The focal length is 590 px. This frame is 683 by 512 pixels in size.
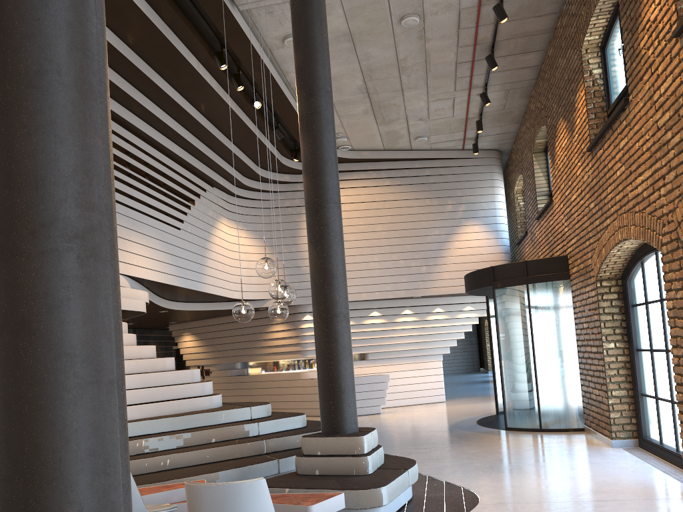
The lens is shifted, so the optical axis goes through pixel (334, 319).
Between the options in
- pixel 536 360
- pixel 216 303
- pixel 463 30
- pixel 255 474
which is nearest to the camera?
pixel 255 474

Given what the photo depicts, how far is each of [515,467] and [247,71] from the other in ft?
23.4

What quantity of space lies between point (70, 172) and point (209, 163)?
1052 cm

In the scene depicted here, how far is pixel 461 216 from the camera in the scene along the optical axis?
1412cm

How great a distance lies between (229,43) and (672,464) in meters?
7.76

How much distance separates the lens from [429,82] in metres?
10.4

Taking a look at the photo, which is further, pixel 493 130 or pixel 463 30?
pixel 493 130

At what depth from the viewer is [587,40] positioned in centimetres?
745

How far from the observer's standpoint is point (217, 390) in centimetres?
1642

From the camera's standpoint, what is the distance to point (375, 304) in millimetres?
14390

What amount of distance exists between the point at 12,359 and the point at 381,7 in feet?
26.1

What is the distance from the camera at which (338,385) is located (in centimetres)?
580

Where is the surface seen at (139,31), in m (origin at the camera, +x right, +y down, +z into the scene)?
(-2.48, -3.66, 7.48)

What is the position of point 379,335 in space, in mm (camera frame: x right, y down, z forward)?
(1140, 406, 14834)

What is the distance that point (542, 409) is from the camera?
30.9 feet

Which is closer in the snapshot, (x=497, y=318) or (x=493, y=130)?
(x=497, y=318)

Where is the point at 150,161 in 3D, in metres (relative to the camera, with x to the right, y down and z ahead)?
(-3.06, -2.62, 9.76)

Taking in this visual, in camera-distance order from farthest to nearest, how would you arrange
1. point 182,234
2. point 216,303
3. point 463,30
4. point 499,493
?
1. point 216,303
2. point 182,234
3. point 463,30
4. point 499,493

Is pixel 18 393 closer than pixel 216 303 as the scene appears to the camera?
Yes

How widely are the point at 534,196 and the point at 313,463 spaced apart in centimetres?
838

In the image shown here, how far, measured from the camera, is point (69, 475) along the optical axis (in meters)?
1.49

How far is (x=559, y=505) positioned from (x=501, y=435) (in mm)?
4205

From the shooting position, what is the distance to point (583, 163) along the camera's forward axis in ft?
26.2
